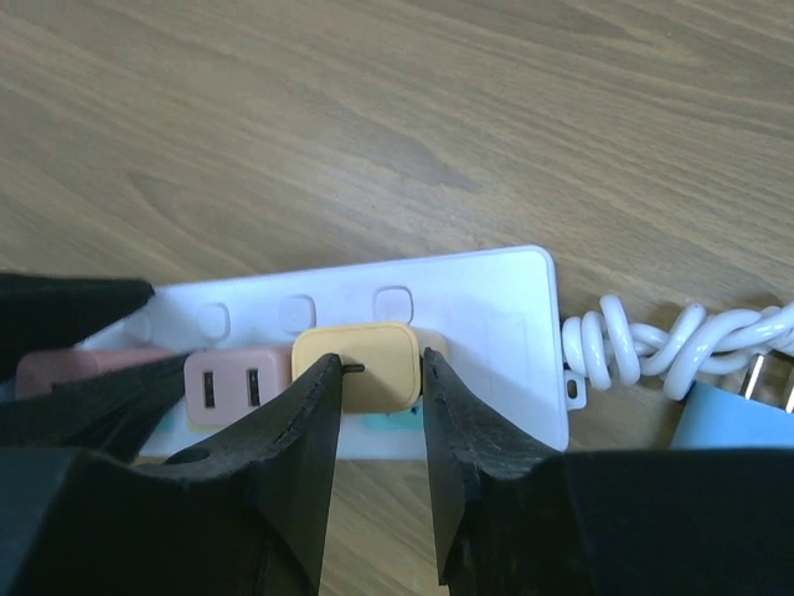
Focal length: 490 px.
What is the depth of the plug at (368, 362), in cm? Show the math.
Actual size: about 2.6 cm
Edges: (367, 324), (371, 411)
Size in the image = sqrt((371 - 367)^2 + (411 - 324)^2) = 87 px
Distance = focal length * actual size / size in the image = 490 * 2.6 / 87 = 14.6 cm
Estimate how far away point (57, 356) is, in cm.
18.9
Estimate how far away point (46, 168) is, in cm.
28.8
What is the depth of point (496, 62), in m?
0.210
